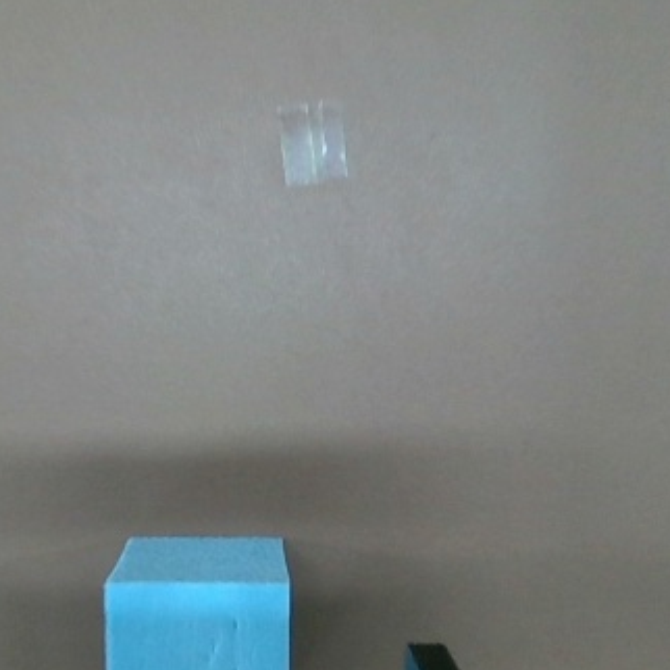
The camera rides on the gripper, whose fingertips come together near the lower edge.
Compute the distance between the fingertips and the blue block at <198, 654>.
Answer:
Approx. 7.3 cm
